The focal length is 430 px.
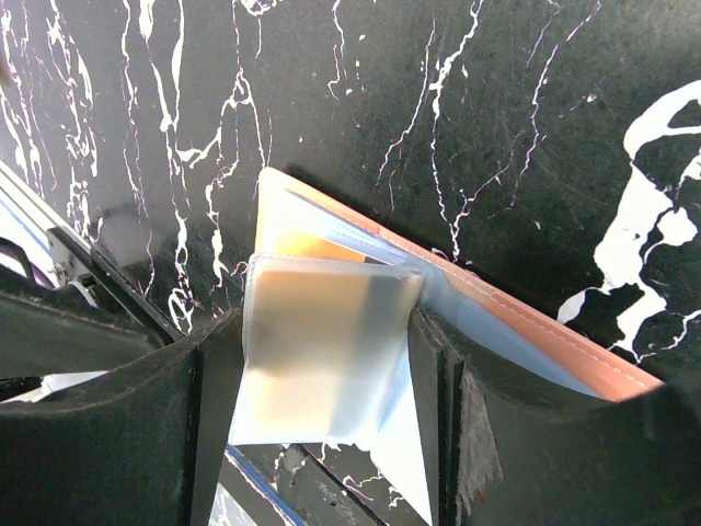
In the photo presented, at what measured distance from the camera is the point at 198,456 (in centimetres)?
9.6

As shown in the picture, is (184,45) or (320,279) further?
(184,45)

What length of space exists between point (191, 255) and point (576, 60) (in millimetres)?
210

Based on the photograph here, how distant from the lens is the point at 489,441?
0.069 m

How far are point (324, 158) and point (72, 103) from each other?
223mm

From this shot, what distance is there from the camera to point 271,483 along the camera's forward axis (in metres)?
0.288

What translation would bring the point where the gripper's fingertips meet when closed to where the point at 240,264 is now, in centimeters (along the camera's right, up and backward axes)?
(-4.8, 1.8, -6.8)

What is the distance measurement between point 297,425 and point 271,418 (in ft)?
0.035

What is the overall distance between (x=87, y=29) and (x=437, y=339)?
0.851ft

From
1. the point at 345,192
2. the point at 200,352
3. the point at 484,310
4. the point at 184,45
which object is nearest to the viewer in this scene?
the point at 200,352

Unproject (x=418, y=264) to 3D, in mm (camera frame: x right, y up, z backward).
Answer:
(22, 1, -139)

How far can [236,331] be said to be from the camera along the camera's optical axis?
13.0cm

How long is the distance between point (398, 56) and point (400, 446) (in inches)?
5.48

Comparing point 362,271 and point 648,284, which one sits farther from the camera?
point 362,271

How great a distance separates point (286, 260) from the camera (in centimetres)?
12.8

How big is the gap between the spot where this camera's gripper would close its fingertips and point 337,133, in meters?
0.064

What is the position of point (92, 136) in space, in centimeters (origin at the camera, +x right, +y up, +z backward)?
(-16.9, 8.5, -27.8)

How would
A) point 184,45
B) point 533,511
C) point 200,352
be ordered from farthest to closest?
point 184,45 > point 200,352 > point 533,511

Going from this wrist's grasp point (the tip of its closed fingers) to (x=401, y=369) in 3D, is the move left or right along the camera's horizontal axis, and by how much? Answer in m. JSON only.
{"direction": "right", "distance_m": 0.026}

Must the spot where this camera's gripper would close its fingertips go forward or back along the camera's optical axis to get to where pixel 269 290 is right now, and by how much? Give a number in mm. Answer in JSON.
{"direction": "back", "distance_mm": 20}

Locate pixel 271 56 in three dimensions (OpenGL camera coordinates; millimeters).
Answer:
(-30, 78, -159)

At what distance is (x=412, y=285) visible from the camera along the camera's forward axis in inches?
5.42

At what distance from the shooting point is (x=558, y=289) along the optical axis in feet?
0.395

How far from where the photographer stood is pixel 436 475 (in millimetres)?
107

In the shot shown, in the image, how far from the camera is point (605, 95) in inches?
3.88

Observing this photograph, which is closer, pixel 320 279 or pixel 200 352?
pixel 200 352

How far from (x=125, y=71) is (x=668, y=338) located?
263mm
